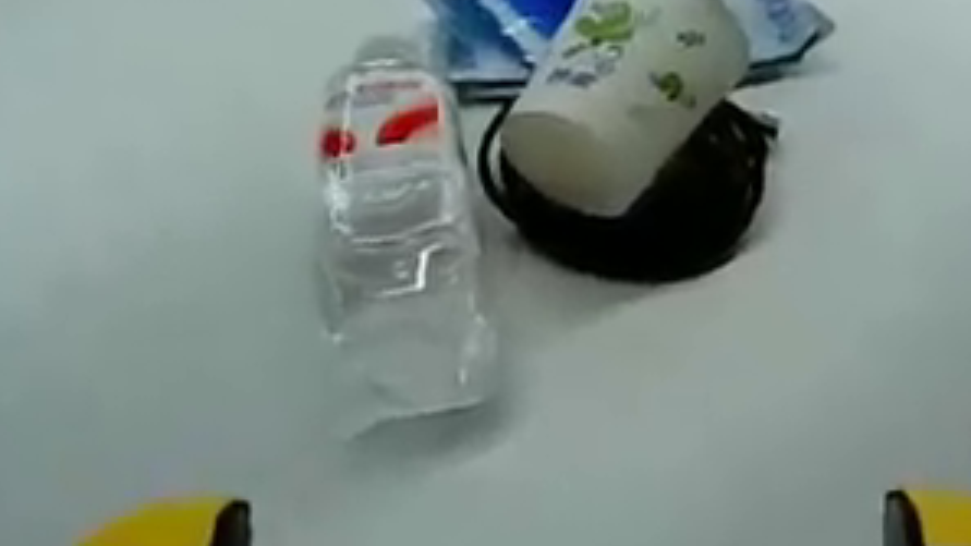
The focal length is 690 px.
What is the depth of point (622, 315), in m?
0.235
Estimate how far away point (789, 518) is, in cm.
17.8
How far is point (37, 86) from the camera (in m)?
0.357
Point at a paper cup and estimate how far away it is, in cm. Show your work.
Location: (648, 53)
Edge pixels: (551, 47), (693, 129)
Apparent size = √((693 - 551)² + (129 - 47)²) = 164 px
Physical size ≈ 5.7 cm
Distance from the camera = focal length × physical size / apparent size = 690 × 5.7 / 164 = 24.0 cm
